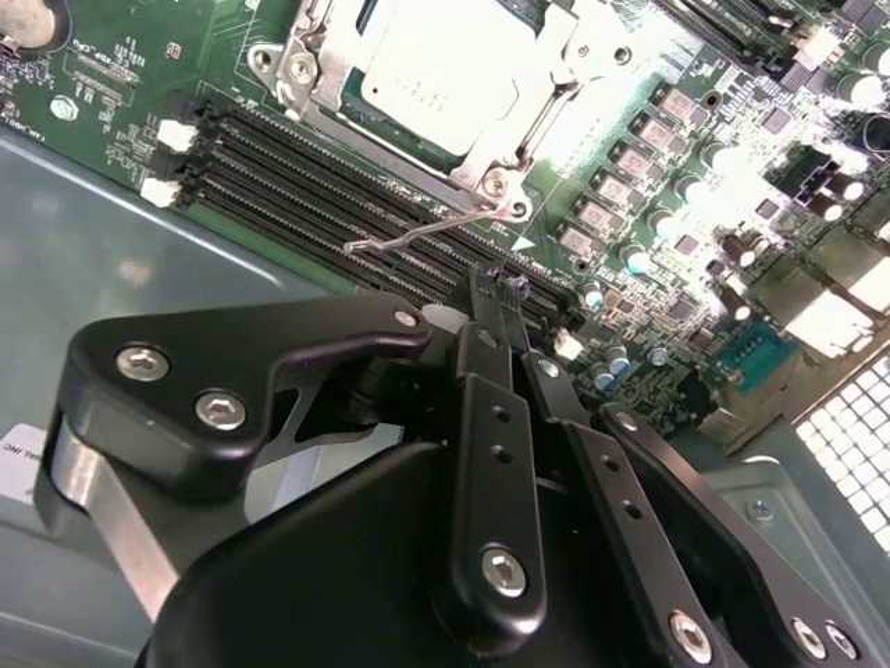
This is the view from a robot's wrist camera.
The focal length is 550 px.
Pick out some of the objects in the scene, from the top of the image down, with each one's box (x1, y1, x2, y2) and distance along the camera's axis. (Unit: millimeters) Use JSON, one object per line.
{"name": "green motherboard", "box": [0, 0, 890, 430], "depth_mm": 180}
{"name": "cylindrical capacitor", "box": [836, 72, 884, 107], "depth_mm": 159}
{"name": "cylindrical capacitor", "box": [699, 142, 740, 173], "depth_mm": 171}
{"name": "black RAM slot", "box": [207, 171, 453, 299], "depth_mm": 192}
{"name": "cylindrical capacitor", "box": [825, 173, 865, 202], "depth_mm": 172}
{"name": "cylindrical capacitor", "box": [673, 174, 711, 205], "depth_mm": 176}
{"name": "cylindrical capacitor", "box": [807, 193, 843, 223], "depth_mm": 175}
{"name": "cylindrical capacitor", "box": [648, 209, 680, 241], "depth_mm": 182}
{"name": "cylindrical capacitor", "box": [720, 234, 756, 269], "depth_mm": 188}
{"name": "cylindrical capacitor", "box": [620, 244, 652, 276], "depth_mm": 190}
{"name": "cylindrical capacitor", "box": [581, 281, 604, 309], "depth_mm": 198}
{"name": "cylindrical capacitor", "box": [719, 287, 751, 321], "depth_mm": 194}
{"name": "cylindrical capacitor", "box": [604, 345, 631, 377], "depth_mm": 212}
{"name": "cylindrical capacitor", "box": [648, 347, 670, 367], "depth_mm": 218}
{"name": "cylindrical capacitor", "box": [591, 363, 616, 391], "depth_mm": 217}

